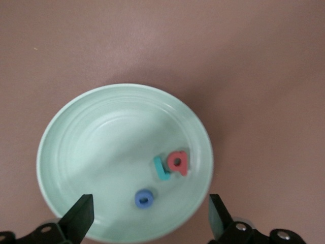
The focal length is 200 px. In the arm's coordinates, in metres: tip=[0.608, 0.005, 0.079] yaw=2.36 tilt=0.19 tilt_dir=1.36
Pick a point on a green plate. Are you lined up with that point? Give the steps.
Green plate: at (101, 147)
Where the gripper would land: (148, 157)
Error right in the image ≈ -0.054 m
Error up in the image ≈ 0.016 m
Image right, in the arm's axes = (cos(yaw), sin(yaw)) = (cos(2.36), sin(2.36)) = (-0.710, 0.704)
Image up, in the arm's axes = (-sin(yaw), cos(yaw)) = (-0.704, -0.710)
Move = error right × image right + error up × image up = -0.054 × (-0.710, 0.704) + 0.016 × (-0.704, -0.710) = (0.027, -0.049) m
New position = tip + move = (0.608, 0.005) + (0.027, -0.049) = (0.635, -0.044) m
Length of the move = √(0.027² + (-0.049)²) = 0.056 m
Lined up (within 0.02 m)? 0.056 ≥ 0.02, so no
